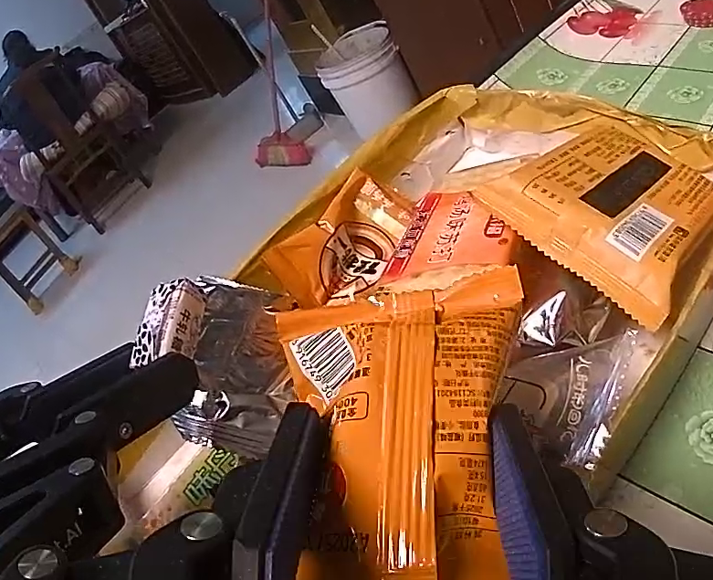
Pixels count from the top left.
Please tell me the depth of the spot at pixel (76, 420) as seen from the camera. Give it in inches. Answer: 5.5 in.
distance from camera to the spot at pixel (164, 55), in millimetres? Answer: 3666 mm.
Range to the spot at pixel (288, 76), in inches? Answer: 102.2 in.
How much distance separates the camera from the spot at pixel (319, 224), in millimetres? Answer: 259 mm.
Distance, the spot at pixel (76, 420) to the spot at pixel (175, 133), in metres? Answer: 3.738 m.
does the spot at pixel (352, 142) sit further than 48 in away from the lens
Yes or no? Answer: Yes.
